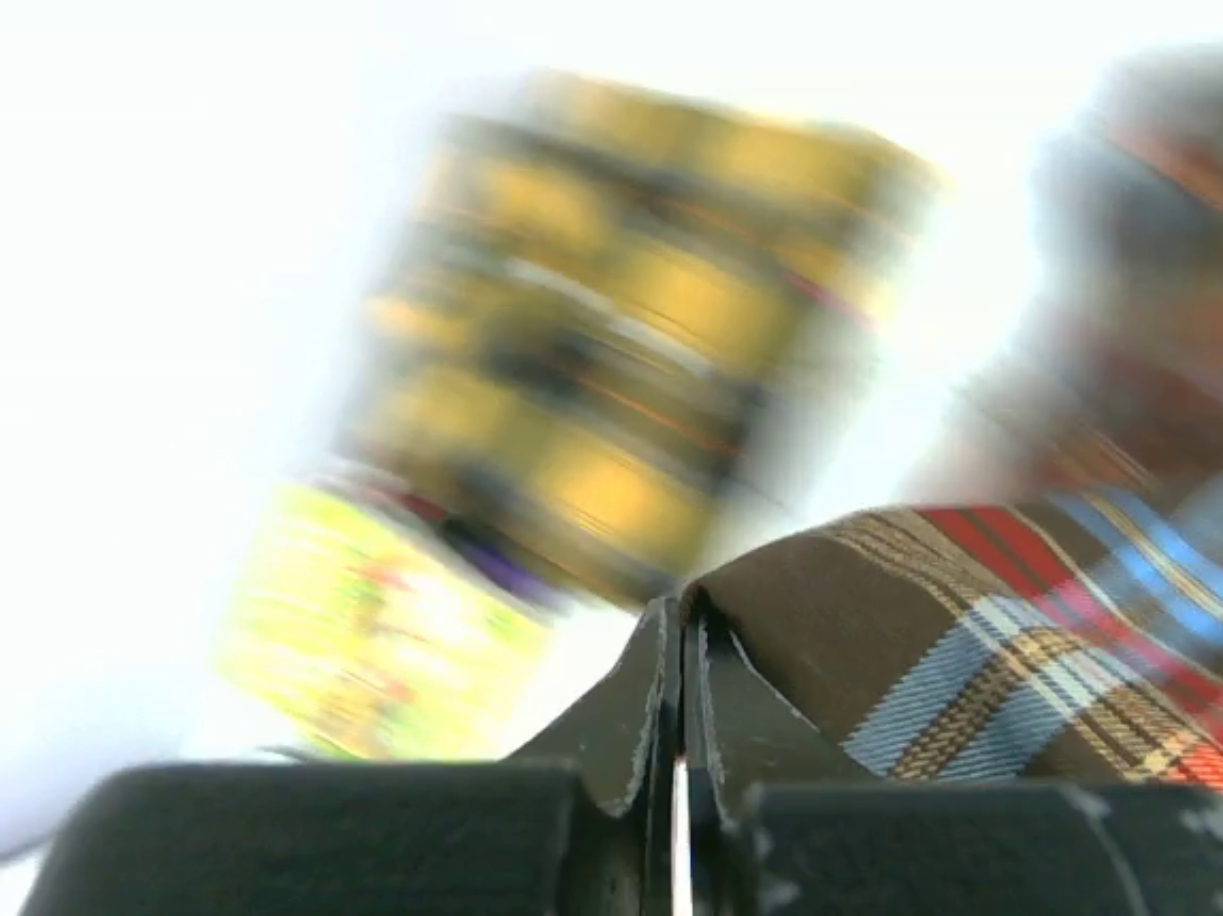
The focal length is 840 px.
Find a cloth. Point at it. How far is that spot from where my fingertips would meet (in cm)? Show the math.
Where the fingertips would meet: pixel (684, 618), depth ~ 14.9 cm
Cloth: pixel (599, 299), depth ~ 45.8 cm
Ahead = object depth - fingertip depth = 45.8 - 14.9 = 30.9 cm
Right of the fingertips ~ -5.0 cm
Down from the fingertips ~ -13.7 cm
Straight-line distance = sqrt(ahead**2 + right**2 + down**2) = sqrt(30.9**2 + (-5.0)**2 + (-13.7)**2) = 34.2 cm
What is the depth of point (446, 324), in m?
0.483
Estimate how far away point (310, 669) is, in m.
0.482
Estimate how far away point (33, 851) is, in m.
0.449
